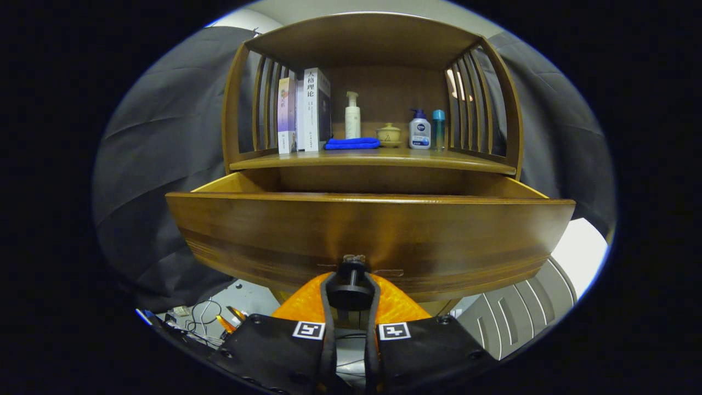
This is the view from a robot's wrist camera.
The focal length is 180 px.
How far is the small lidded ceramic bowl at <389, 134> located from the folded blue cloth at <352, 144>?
~12.0 cm
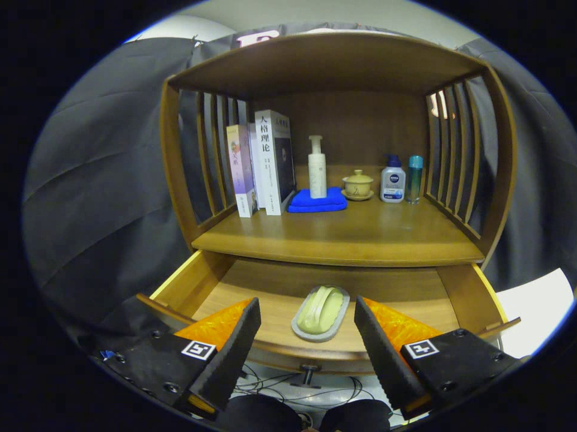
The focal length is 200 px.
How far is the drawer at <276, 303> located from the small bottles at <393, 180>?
~41.0 cm
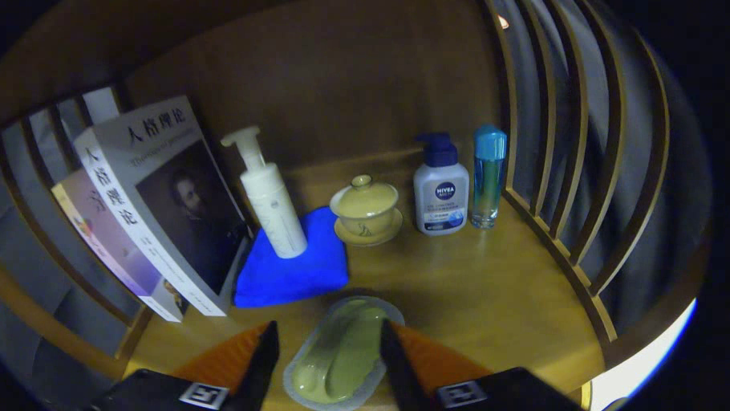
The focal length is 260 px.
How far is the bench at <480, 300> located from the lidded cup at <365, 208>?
~16.4 cm
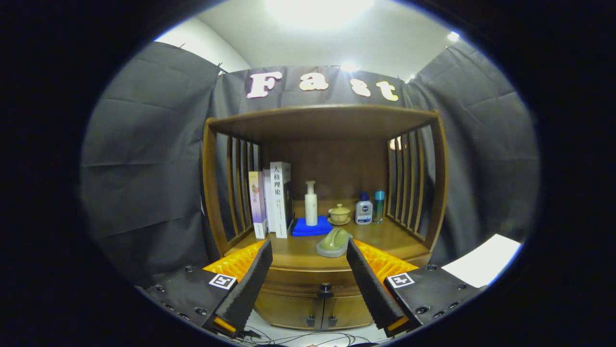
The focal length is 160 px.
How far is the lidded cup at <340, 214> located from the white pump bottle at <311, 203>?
~11.1 cm
